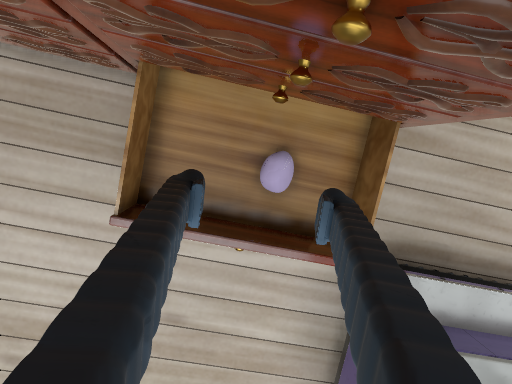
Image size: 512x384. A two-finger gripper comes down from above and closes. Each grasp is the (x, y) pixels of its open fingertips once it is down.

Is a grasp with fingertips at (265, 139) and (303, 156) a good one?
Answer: No

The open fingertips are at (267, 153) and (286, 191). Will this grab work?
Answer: Yes

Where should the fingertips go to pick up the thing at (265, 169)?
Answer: [[257, 163], [295, 177]]

